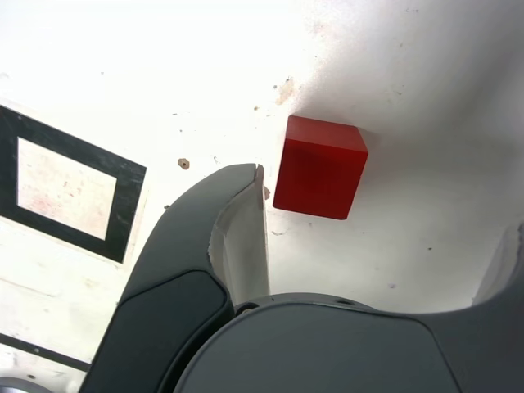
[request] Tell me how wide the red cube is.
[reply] 4.0cm
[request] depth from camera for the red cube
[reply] 15.6cm
